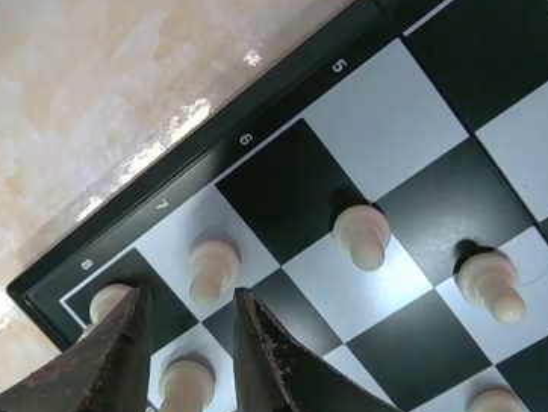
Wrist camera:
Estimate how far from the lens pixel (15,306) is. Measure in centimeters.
20.3cm

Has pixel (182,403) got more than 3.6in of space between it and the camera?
yes

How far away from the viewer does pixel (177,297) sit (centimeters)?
18.2cm

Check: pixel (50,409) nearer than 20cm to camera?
yes

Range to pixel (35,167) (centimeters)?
18.8cm

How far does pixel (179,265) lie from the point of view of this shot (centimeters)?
17.9cm

